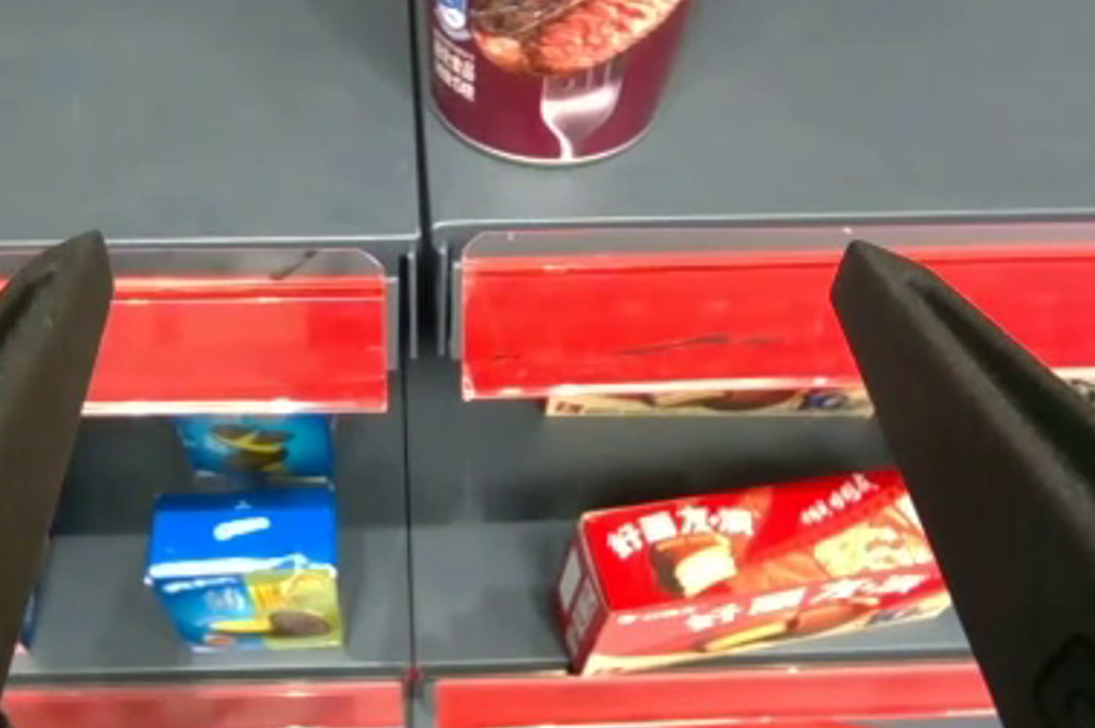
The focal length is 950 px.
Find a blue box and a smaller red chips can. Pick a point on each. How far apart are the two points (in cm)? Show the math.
Blue box: at (247, 544), depth ≈ 48.9 cm
Smaller red chips can: at (715, 573), depth ≈ 49.6 cm
Gap across the image ≈ 24.6 cm
Depth gap = 49.6 − 48.9 = 0.7 cm
Distance = √(gap across the image² + depth gap²) = √(24.6² + 0.7²) = 24.6 cm
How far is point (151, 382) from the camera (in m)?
0.25
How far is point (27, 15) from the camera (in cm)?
30.0
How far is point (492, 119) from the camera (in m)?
0.25
